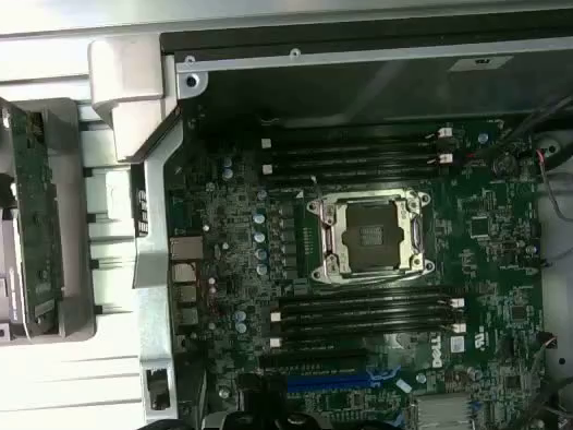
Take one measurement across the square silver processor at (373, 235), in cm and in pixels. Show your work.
Actual size ~ 8.4 cm
Endpoints: (320, 239), (421, 233)
Size in the image = sqrt((421 - 320)**2 + (239 - 233)**2) = 101 px
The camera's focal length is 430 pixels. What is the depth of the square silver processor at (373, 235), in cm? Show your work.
Distance from the camera = focal length * actual size / size in the image = 430 * 8.4 / 101 = 35.8 cm
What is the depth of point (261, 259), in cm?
34.8
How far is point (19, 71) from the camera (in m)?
0.367
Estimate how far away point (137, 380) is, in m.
0.370
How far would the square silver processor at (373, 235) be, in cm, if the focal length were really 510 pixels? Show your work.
Distance from the camera = focal length * actual size / size in the image = 510 * 8.4 / 101 = 42.4 cm
